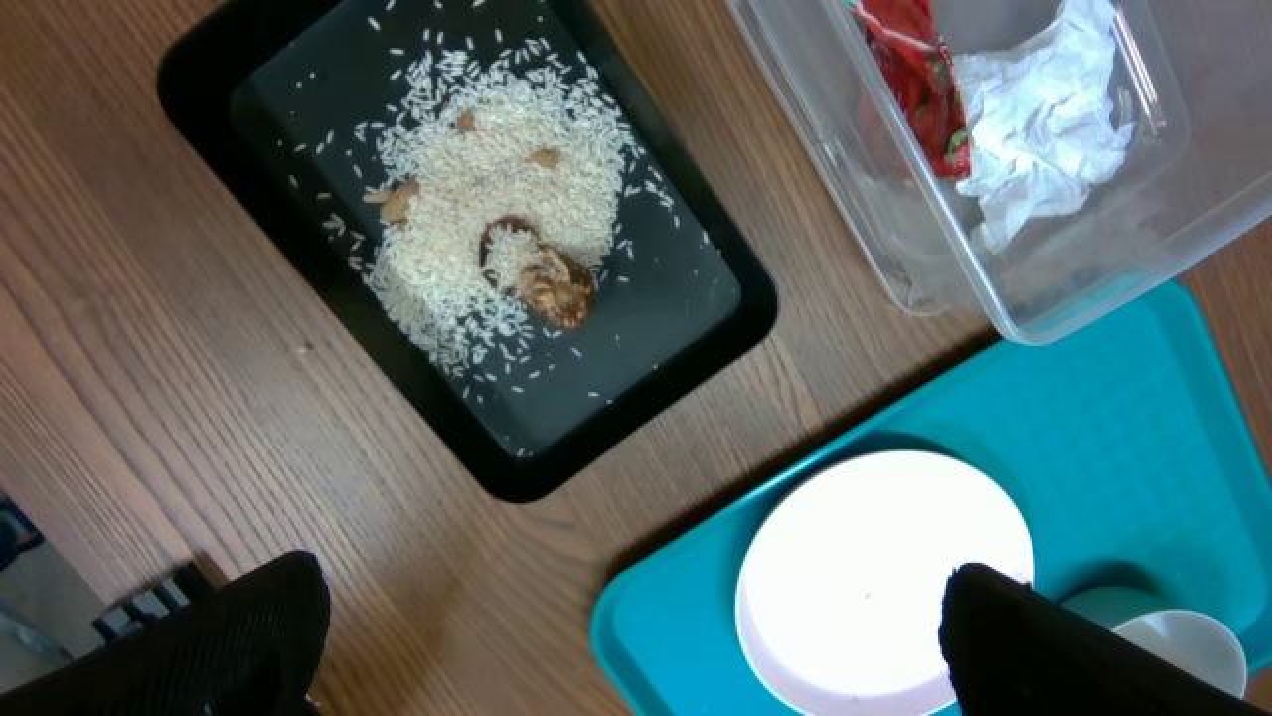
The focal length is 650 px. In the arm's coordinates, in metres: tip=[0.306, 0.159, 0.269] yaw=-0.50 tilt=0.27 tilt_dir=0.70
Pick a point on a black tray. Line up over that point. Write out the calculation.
Black tray: at (275, 72)
Going straight down, the gripper lands at: (589, 321)
Offset right in the image ≈ -0.156 m
Offset up in the image ≈ 0.127 m
Image right, in the arm's axes = (cos(yaw), sin(yaw)) = (cos(-0.50), sin(-0.50)) = (0.878, -0.479)
Image up, in the arm's axes = (-sin(yaw), cos(yaw)) = (0.479, 0.878)
Move = offset right × image right + offset up × image up = -0.156 × (0.878, -0.479) + 0.127 × (0.479, 0.878) = (-0.076, 0.186) m
Goal = tip + move = (0.306, 0.159) + (-0.076, 0.186) = (0.230, 0.345) m
Distance to move = √((-0.076)² + 0.186²) = 0.201 m
Lined up before the move (within 0.02 m)? 0.201 ≥ 0.02, so no
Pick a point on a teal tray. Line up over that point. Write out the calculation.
Teal tray: at (1098, 420)
Going straight down, the gripper lands at: (589, 321)
Offset right in the image ≈ 0.317 m
Offset up in the image ≈ -0.064 m
Image right, in the arm's axes = (cos(yaw), sin(yaw)) = (cos(-0.50), sin(-0.50)) = (0.878, -0.479)
Image up, in the arm's axes = (-sin(yaw), cos(yaw)) = (0.479, 0.878)
Move = offset right × image right + offset up × image up = 0.317 × (0.878, -0.479) + (-0.064) × (0.479, 0.878) = (0.248, -0.208) m
Goal = tip + move = (0.306, 0.159) + (0.248, -0.208) = (0.554, -0.049) m
Distance to move = √(0.248² + (-0.208)²) = 0.324 m
Lined up before the move (within 0.02 m)? 0.324 ≥ 0.02, so no
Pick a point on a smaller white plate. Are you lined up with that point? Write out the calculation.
Smaller white plate: at (903, 516)
Going straight down, the gripper lands at: (589, 321)
Offset right in the image ≈ 0.195 m
Offset up in the image ≈ -0.123 m
Image right, in the arm's axes = (cos(yaw), sin(yaw)) = (cos(-0.50), sin(-0.50)) = (0.878, -0.479)
Image up, in the arm's axes = (-sin(yaw), cos(yaw)) = (0.479, 0.878)
Move = offset right × image right + offset up × image up = 0.195 × (0.878, -0.479) + (-0.123) × (0.479, 0.878) = (0.112, -0.201) m
Goal = tip + move = (0.306, 0.159) + (0.112, -0.201) = (0.418, -0.042) m
Distance to move = √(0.112² + (-0.201)²) = 0.230 m
Lined up (within 0.02 m)? 0.230 ≥ 0.02, so no
